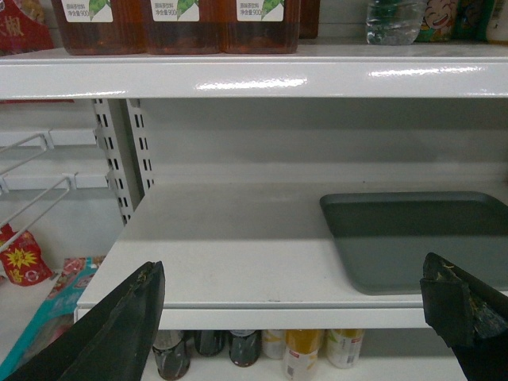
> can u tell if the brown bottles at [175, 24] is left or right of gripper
Left.
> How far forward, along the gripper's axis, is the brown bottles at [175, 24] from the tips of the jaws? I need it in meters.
0.236 meters.
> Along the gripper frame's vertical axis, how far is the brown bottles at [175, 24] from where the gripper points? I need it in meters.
0.058 meters up.
